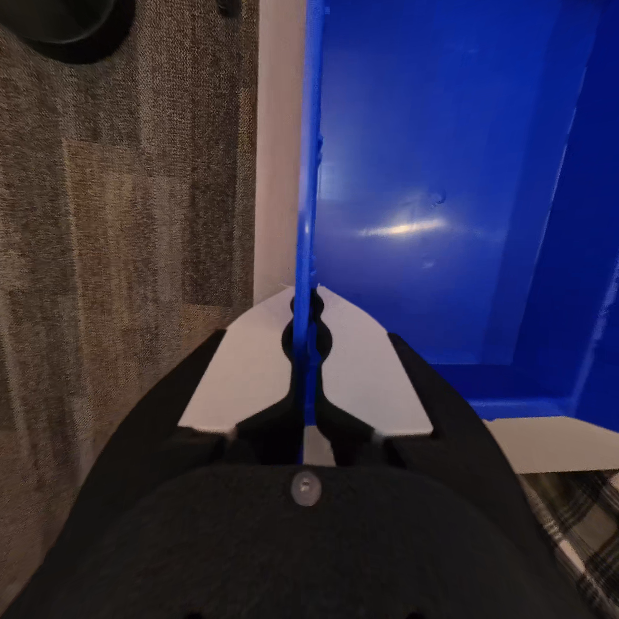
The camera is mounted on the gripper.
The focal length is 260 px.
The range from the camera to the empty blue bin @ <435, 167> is 17.9 cm.
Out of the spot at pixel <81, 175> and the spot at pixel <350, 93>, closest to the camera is the spot at pixel <350, 93>.
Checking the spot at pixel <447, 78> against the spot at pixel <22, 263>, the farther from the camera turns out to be the spot at pixel <22, 263>.
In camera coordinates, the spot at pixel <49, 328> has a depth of 88.9 cm.
